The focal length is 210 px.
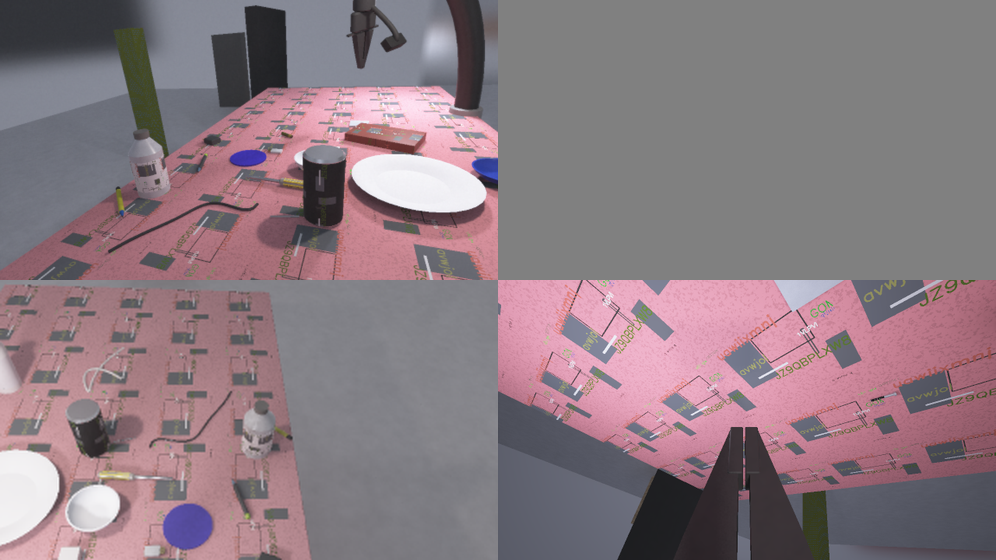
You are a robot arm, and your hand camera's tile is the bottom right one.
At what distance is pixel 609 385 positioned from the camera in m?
0.39

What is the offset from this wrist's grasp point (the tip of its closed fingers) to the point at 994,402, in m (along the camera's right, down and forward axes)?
(0.330, -0.033, 0.161)

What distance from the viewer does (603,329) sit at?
0.29 metres

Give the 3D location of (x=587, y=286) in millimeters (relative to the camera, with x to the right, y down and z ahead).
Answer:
(-187, -156, 251)

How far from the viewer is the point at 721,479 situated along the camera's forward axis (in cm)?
9.5

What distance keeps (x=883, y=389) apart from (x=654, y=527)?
5.133ft

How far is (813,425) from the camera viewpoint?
1.257 ft

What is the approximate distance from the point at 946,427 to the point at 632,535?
185.7 cm

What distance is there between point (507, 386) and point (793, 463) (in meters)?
0.64

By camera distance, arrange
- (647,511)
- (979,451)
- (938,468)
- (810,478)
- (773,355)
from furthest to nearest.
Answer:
1. (647,511)
2. (810,478)
3. (938,468)
4. (979,451)
5. (773,355)

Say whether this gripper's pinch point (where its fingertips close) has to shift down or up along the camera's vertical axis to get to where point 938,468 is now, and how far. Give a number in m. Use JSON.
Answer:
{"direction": "down", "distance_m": 0.087}

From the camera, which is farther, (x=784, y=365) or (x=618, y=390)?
(x=618, y=390)

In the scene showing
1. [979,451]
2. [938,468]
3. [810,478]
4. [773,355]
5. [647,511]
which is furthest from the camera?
[647,511]

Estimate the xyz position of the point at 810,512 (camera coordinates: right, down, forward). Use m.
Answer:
(0.496, 0.722, 1.679)

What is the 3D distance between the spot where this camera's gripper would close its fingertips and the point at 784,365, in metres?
0.20

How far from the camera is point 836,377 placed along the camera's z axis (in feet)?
0.96

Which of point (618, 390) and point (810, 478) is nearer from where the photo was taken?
point (618, 390)

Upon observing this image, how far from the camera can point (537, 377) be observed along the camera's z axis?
0.40 metres

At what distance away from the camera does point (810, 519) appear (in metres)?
1.65

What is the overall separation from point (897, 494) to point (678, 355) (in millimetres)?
2454

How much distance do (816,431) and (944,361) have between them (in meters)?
0.20

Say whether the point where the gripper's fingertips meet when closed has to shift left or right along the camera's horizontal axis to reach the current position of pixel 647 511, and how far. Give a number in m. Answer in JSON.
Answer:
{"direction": "left", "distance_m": 0.751}

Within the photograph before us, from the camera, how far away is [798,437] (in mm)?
420

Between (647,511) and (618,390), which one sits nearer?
(618,390)

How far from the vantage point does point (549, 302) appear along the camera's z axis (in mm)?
275

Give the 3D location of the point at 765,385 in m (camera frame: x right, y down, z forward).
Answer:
(0.028, -0.053, 0.327)

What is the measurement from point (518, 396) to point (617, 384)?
289 mm
